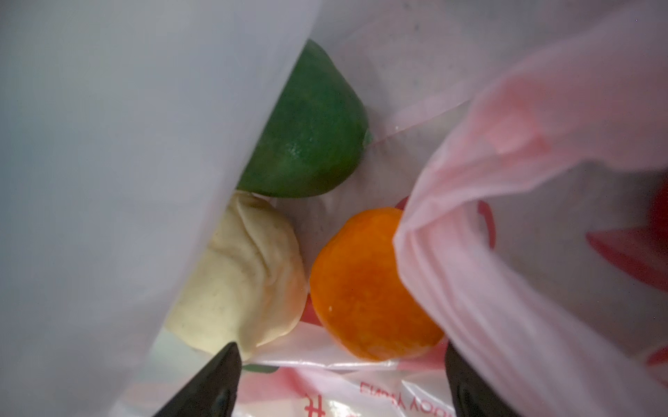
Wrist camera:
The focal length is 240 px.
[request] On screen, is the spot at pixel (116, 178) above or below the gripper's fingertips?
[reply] Above.
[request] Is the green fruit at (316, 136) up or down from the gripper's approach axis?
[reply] Up.
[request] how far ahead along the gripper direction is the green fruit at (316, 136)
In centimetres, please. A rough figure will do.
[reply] 3 cm.
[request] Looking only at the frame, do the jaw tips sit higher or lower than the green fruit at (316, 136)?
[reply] Lower.
